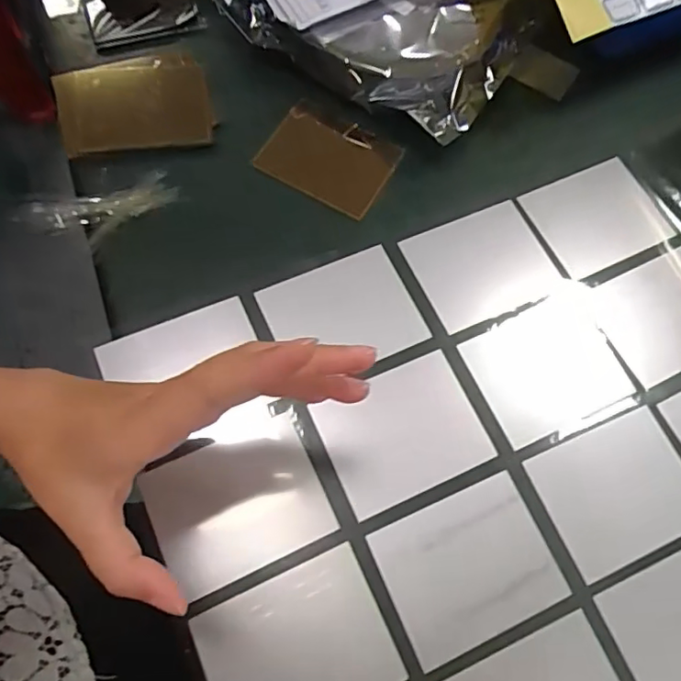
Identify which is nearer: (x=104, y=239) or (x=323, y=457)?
(x=323, y=457)

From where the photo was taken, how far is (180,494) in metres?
0.348

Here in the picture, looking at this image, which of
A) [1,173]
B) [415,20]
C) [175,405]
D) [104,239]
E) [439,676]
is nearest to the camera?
[175,405]

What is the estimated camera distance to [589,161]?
46.6 cm

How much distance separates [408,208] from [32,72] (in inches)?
43.85

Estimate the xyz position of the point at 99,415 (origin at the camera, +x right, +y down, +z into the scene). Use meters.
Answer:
(-0.102, 0.032, 0.245)

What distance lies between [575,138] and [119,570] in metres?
0.451

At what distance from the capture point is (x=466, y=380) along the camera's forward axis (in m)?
0.393

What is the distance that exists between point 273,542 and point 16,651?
0.612 feet

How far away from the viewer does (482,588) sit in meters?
0.342

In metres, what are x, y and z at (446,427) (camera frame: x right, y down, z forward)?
(0.069, 0.057, 0.376)

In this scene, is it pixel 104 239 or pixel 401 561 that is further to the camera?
pixel 104 239

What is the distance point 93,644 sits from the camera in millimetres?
407

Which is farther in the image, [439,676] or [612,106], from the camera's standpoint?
[612,106]

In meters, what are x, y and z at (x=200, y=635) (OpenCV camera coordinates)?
(-0.078, 0.165, 0.321)

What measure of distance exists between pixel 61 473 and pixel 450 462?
226mm

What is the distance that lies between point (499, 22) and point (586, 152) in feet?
0.419

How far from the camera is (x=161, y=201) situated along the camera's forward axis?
427 millimetres

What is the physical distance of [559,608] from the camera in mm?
338

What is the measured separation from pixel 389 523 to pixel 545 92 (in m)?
0.374

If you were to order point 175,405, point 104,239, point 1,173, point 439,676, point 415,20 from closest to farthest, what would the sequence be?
point 175,405, point 439,676, point 104,239, point 415,20, point 1,173

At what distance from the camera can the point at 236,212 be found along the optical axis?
43.1 cm

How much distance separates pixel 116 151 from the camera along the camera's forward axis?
440 millimetres
